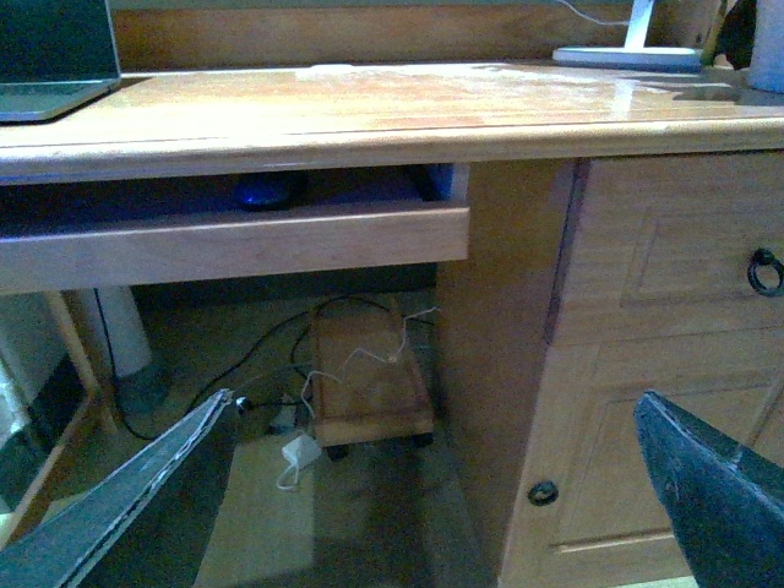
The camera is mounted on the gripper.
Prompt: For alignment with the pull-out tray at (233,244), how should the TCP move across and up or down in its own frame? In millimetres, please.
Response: Left 130 millimetres; down 79 millimetres.

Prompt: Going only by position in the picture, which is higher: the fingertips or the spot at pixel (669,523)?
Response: The fingertips.

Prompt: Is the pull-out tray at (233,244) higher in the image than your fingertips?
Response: Yes.

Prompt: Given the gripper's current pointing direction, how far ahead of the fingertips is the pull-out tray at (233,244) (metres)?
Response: 0.27 metres.

